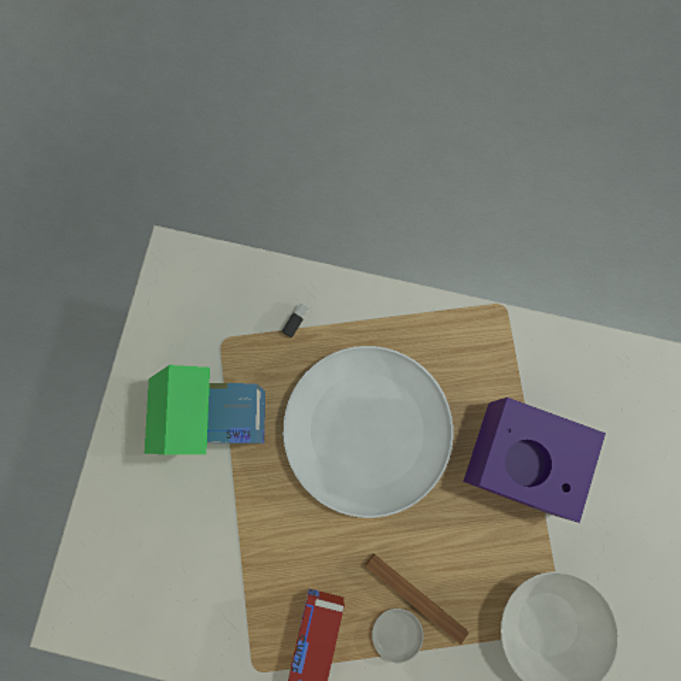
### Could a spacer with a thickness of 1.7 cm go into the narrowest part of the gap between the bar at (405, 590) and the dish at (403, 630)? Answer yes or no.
no

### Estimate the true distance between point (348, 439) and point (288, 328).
15.1 cm

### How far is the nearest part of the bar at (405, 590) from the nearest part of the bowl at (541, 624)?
3.8 cm

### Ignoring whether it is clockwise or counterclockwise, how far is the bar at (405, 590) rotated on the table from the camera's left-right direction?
38 deg

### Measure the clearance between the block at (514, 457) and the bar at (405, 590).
12.9 cm

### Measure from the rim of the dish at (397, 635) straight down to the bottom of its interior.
0.6 cm

